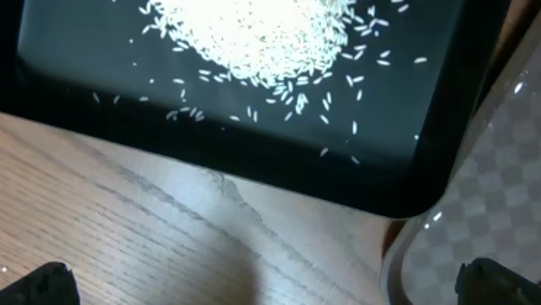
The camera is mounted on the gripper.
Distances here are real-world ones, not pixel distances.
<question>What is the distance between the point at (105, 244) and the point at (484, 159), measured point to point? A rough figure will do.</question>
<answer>Approx. 10 inches</answer>
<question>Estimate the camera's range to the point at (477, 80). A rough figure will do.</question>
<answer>Approx. 9 inches</answer>
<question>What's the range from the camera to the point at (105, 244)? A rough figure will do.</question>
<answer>Approx. 12 inches</answer>
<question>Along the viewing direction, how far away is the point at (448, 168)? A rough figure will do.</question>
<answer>Approx. 10 inches</answer>
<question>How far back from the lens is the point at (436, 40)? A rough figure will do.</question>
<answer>Approx. 10 inches</answer>
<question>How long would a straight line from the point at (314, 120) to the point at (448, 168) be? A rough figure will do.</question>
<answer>Approx. 3 inches</answer>
